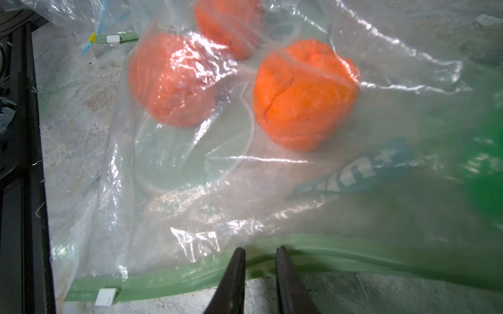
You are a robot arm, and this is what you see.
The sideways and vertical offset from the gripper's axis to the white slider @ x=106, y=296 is 9.9 centimetres left and 4.1 centimetres down.
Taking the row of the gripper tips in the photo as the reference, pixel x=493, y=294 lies below it.
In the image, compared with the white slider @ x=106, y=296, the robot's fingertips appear higher.
